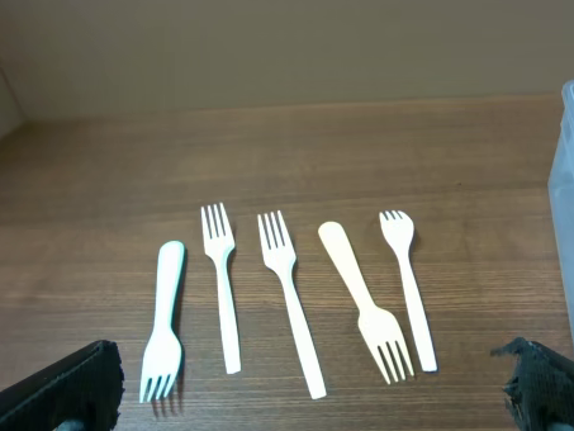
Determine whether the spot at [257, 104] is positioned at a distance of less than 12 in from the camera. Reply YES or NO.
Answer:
NO
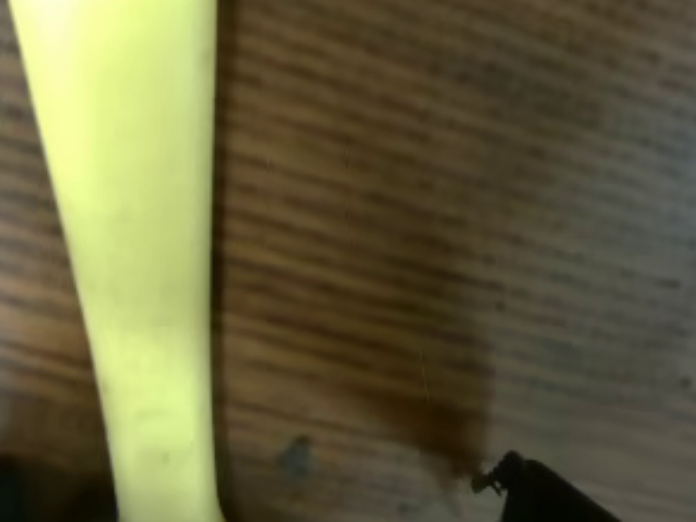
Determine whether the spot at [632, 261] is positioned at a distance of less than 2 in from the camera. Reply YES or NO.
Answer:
NO
